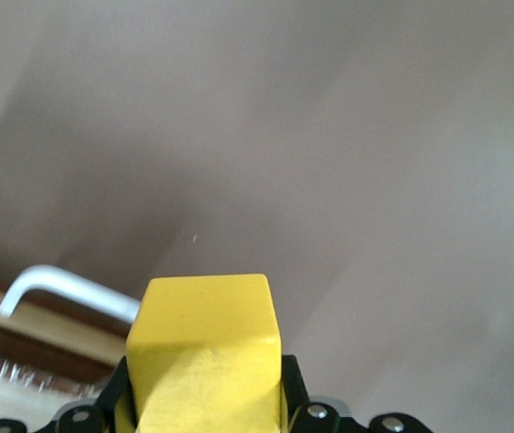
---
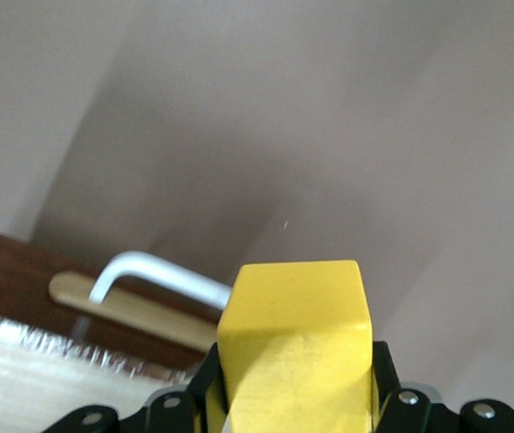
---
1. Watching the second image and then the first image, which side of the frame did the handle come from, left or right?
right
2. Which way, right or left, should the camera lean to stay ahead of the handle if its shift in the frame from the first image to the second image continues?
right
